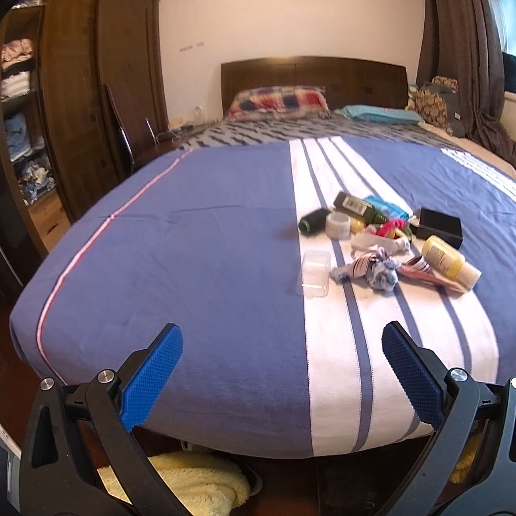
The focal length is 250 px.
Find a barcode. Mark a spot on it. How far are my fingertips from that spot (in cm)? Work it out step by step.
Where the fingertips would meet: pixel (284, 320), depth ≈ 13.1 cm
Barcode: pixel (351, 203), depth ≈ 33.6 cm
Forward = object depth − fingertip depth = 33.6 − 13.1 = 20.5 cm
Right of the fingertips ≈ 9.5 cm
Down from the fingertips ≈ -11.0 cm
Total distance = √(forward² + right² + down²) = √(20.5² + 9.5² + (-11.0)²) = 25.1 cm
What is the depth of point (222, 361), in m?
0.197
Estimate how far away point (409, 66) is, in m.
1.363
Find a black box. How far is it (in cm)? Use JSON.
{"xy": [434, 222], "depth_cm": 30.9}
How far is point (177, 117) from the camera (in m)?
1.724
